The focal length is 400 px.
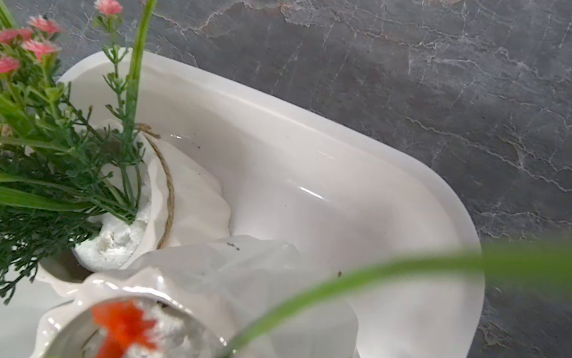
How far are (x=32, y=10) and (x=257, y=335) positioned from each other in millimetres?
382

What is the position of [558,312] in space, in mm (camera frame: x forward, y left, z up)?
(202, -142, -65)

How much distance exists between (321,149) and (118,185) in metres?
0.099

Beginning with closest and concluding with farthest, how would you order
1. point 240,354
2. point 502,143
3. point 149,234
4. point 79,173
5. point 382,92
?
point 240,354
point 79,173
point 149,234
point 502,143
point 382,92

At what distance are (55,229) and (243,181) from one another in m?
0.114

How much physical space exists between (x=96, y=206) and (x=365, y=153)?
12.3 centimetres

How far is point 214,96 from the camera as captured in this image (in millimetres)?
211

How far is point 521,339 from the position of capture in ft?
0.665

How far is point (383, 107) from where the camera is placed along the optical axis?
25.3 cm

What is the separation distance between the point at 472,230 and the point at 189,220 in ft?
0.441

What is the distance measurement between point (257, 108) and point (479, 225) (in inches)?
5.42

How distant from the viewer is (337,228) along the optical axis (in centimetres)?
23.5

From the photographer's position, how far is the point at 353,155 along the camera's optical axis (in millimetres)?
184

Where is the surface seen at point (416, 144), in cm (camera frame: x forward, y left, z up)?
(24.2, -7.9, 1.9)

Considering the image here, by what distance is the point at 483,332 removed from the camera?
0.682 feet

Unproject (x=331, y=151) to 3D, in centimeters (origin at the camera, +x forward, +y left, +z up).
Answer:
(19.6, -2.2, 1.2)

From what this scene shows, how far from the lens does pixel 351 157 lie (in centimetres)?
18.7

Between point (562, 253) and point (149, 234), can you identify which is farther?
point (562, 253)

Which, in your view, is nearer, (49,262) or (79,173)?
(79,173)

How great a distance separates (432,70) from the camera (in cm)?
25.1

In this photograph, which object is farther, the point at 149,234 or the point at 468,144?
the point at 468,144

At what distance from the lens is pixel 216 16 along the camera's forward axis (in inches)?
11.92

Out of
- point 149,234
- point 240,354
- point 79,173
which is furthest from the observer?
point 149,234
